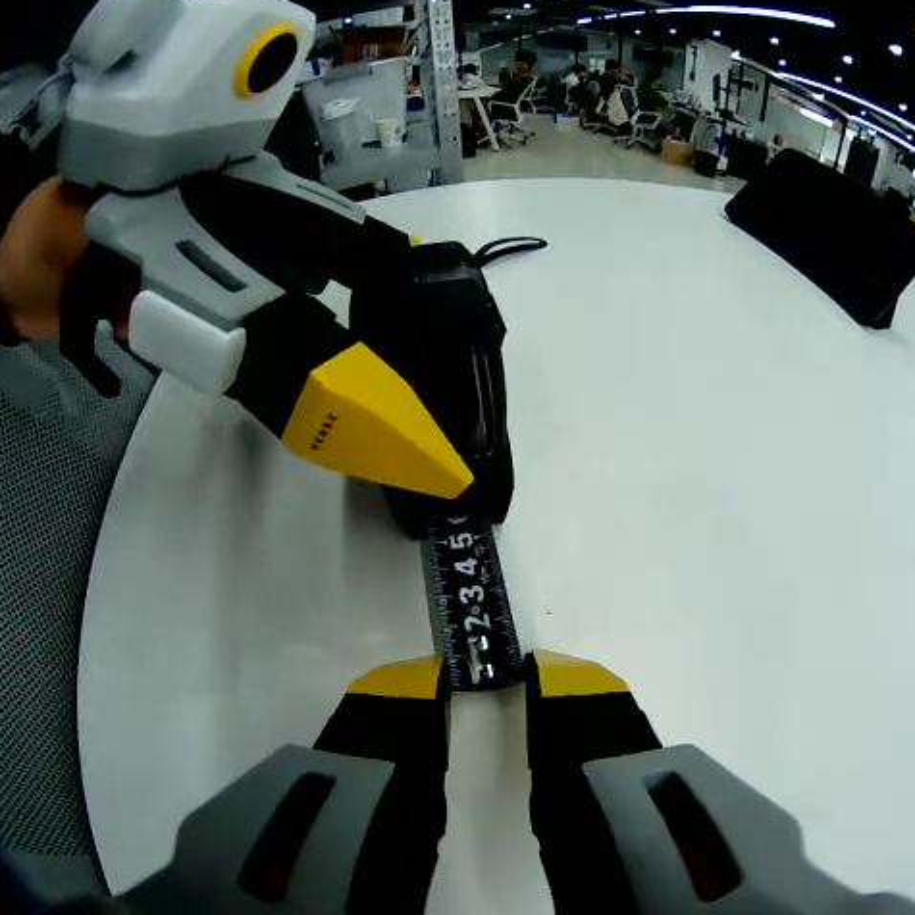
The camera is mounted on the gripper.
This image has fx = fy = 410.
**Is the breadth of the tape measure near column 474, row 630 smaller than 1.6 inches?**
yes

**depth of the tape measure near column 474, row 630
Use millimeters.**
about 114 millimeters

